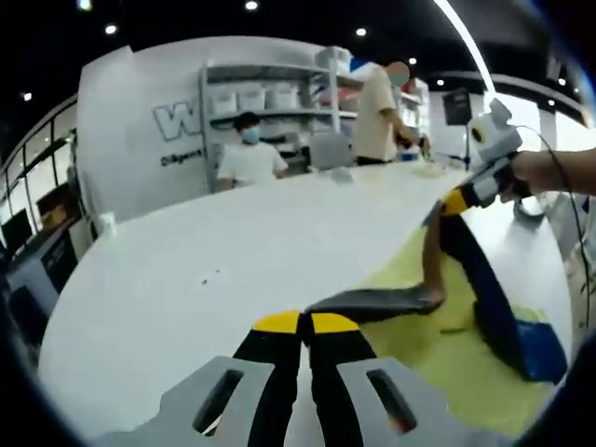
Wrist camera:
Input: Where along the depth axis is the yellow template near [437, 358], counting from the camera?
Output: 14.0 centimeters.
Input: Is the white table near [233, 252] nearer to the point the photo was taken from than the seated person near [250, 156]? Reply YES or NO.
Output: YES.
Input: is the surface at [223, 130] nearer to camera compared to the standing person near [376, 116]
Reply YES or NO.
Output: NO.
Input: Depth to the surface at [456, 218], please.
Output: 21.5 centimeters.
